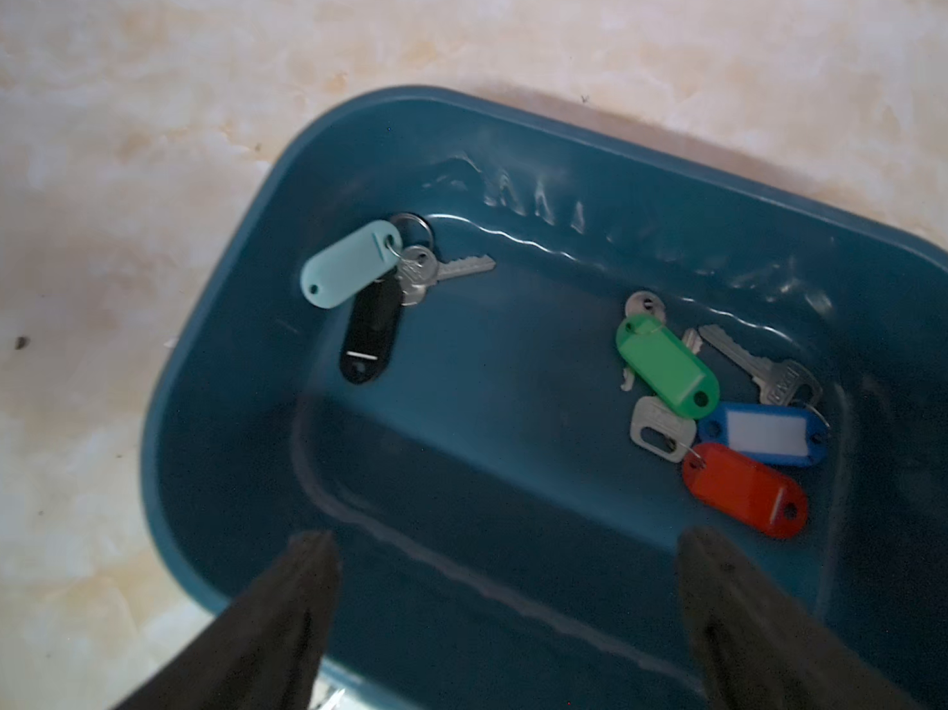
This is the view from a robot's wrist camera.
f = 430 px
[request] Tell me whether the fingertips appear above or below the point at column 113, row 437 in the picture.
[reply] Below.
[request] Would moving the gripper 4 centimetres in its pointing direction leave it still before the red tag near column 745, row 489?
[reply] Yes.
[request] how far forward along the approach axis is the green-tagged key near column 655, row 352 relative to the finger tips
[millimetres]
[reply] 95 millimetres.
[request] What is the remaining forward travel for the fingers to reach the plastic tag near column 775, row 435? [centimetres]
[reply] 7 centimetres.
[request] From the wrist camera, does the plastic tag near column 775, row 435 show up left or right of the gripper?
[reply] Right.
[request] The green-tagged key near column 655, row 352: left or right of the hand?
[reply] Right.
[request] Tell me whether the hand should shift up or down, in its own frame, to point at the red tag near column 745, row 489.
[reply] Down.
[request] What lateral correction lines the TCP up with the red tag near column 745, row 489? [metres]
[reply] Right: 0.09 metres.
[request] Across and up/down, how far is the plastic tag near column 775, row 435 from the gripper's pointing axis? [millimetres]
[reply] Right: 108 millimetres / down: 29 millimetres.
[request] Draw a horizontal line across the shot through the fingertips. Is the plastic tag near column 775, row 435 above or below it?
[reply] Above.
